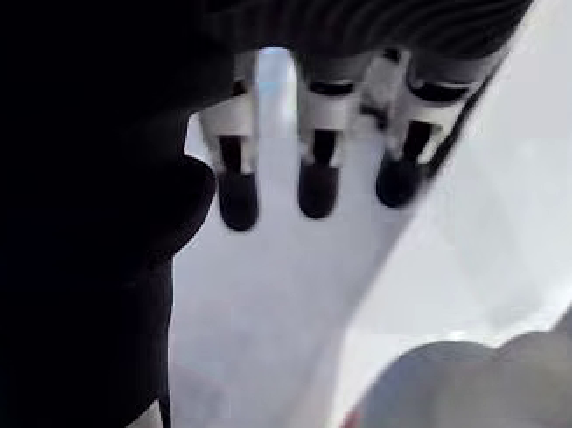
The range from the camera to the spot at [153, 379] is 3.0 in.
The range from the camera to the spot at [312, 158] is 7.4 in.
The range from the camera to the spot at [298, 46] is 3.5 in.
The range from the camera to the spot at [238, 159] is 7.5 in.
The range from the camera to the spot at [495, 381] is 3.4 in.
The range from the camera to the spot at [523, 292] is 16.1 in.
